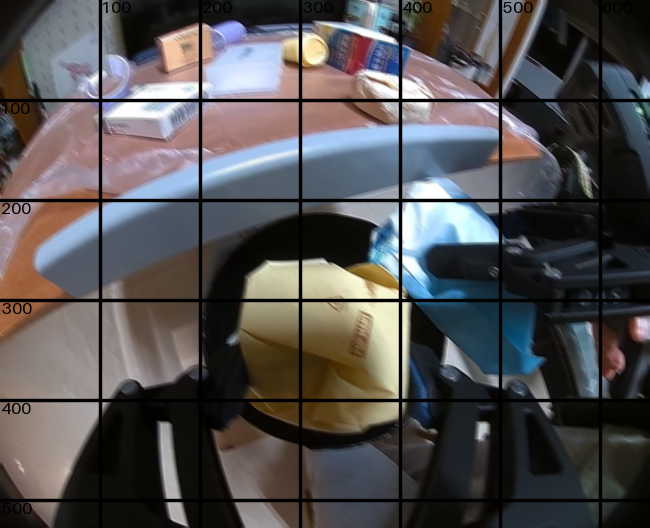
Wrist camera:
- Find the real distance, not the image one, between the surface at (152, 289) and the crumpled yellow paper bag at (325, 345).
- 41.4 inches
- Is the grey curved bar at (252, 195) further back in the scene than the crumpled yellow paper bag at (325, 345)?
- yes
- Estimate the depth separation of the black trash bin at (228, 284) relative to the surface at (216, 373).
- 6.0 inches
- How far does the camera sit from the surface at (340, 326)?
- 3.0 inches
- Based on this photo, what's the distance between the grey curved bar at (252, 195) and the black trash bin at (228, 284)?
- 6.0 inches
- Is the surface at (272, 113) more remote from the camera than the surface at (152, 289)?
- no
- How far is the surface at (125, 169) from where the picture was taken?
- 3.4 inches
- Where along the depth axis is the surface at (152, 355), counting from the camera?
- 29.0 inches
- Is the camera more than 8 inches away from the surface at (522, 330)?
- no
